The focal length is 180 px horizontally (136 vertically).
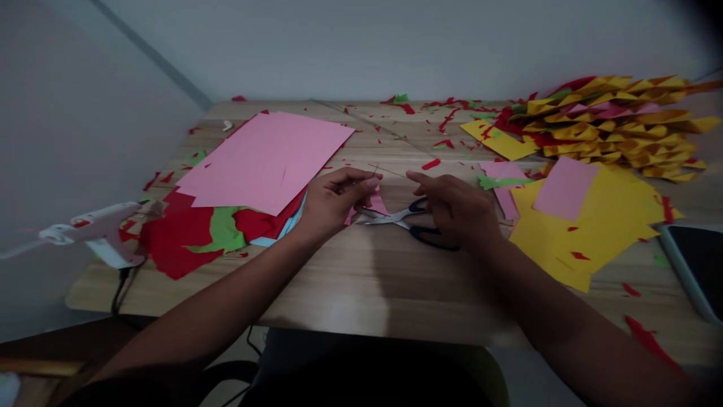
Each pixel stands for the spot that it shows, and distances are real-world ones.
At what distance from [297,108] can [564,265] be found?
64.0cm

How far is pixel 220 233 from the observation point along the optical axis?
11.15 inches

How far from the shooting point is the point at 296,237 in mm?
194

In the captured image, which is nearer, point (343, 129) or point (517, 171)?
point (517, 171)

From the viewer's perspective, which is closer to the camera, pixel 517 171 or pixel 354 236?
pixel 354 236

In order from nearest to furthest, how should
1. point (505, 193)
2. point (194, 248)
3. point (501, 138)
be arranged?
point (194, 248)
point (505, 193)
point (501, 138)

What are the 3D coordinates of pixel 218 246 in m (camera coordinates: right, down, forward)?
(-0.217, 0.090, 0.268)

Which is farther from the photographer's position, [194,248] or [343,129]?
[343,129]

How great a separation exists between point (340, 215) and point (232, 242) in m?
0.20

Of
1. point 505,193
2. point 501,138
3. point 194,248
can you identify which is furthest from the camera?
point 501,138

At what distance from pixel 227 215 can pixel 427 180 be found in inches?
12.49

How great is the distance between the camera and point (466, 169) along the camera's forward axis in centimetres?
33.1

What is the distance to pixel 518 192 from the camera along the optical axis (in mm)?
300

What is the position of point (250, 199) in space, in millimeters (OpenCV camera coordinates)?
(-191, -4, 305)

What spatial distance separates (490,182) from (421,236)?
180 mm

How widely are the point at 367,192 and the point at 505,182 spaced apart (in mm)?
266

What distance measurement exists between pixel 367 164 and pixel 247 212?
0.24 meters

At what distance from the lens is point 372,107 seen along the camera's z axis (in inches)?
16.58

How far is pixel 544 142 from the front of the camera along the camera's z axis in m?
0.34

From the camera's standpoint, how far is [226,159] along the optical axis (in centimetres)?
35.5

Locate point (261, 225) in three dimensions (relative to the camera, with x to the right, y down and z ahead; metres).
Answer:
(-0.159, 0.051, 0.283)

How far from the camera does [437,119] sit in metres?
0.40

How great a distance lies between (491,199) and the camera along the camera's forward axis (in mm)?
186
